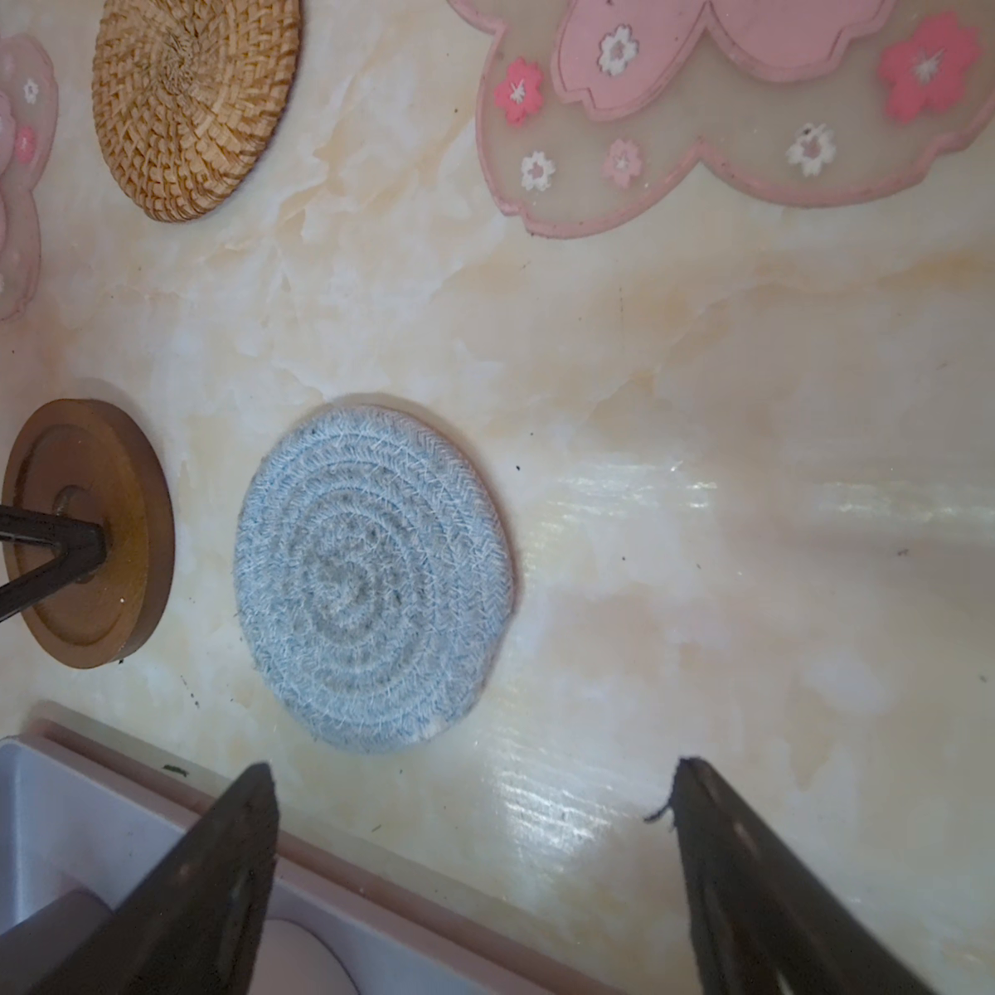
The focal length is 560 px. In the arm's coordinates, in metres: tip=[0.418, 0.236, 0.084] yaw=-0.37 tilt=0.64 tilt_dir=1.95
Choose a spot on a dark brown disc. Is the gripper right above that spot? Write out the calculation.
Dark brown disc: pixel (81, 464)
Spot straight below the gripper: (576, 664)
Error right in the image: about -0.213 m
Error up in the image: about 0.052 m
Image right, in the arm's axes = (cos(yaw), sin(yaw)) = (cos(-0.37), sin(-0.37)) = (0.932, -0.362)
Image up, in the arm's axes = (-sin(yaw), cos(yaw)) = (0.362, 0.932)
Move = error right * image right + error up * image up = -0.213 * (0.932, -0.362) + 0.052 * (0.362, 0.932) = (-0.180, 0.126) m
New position = tip + move = (0.418, 0.236) + (-0.180, 0.126) = (0.238, 0.362) m
Length of the move = sqrt((-0.180)^2 + 0.126^2) = 0.220 m
Lined up (within 0.02 m)? 0.220 >= 0.02, so no
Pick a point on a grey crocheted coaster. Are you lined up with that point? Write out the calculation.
Grey crocheted coaster: pixel (375, 575)
Spot straight below the gripper: (576, 664)
Error right in the image: about -0.063 m
Error up in the image: about 0.019 m
Image right, in the arm's axes = (cos(yaw), sin(yaw)) = (cos(-0.37), sin(-0.37)) = (0.932, -0.362)
Image up, in the arm's axes = (-sin(yaw), cos(yaw)) = (0.362, 0.932)
Move = error right * image right + error up * image up = -0.063 * (0.932, -0.362) + 0.019 * (0.362, 0.932) = (-0.052, 0.041) m
New position = tip + move = (0.418, 0.236) + (-0.052, 0.041) = (0.366, 0.277) m
Length of the move = sqrt((-0.052)^2 + 0.041^2) = 0.066 m
Lined up (within 0.02 m)? 0.066 >= 0.02, so no
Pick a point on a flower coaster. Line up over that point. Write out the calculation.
Flower coaster: pixel (817, 98)
Spot straight below the gripper: (576, 664)
Error right in the image: about 0.056 m
Error up in the image: about 0.128 m
Image right, in the arm's axes = (cos(yaw), sin(yaw)) = (cos(-0.37), sin(-0.37)) = (0.932, -0.362)
Image up, in the arm's axes = (-sin(yaw), cos(yaw)) = (0.362, 0.932)
Move = error right * image right + error up * image up = 0.056 * (0.932, -0.362) + 0.128 * (0.362, 0.932) = (0.099, 0.099) m
New position = tip + move = (0.418, 0.236) + (0.099, 0.099) = (0.517, 0.335) m
Length of the move = sqrt(0.099^2 + 0.099^2) = 0.140 m
Lined up already (within 0.02 m)? 0.140 >= 0.02, so no
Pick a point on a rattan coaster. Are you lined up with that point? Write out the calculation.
Rattan coaster: pixel (192, 70)
Spot straight below the gripper: (576, 664)
Error right in the image: about -0.140 m
Error up in the image: about 0.186 m
Image right, in the arm's axes = (cos(yaw), sin(yaw)) = (cos(-0.37), sin(-0.37)) = (0.932, -0.362)
Image up, in the arm's axes = (-sin(yaw), cos(yaw)) = (0.362, 0.932)
Move = error right * image right + error up * image up = -0.140 * (0.932, -0.362) + 0.186 * (0.362, 0.932) = (-0.063, 0.224) m
New position = tip + move = (0.418, 0.236) + (-0.063, 0.224) = (0.355, 0.460) m
Length of the move = sqrt((-0.063)^2 + 0.224^2) = 0.233 m
Lined up (within 0.02 m)? 0.233 >= 0.02, so no
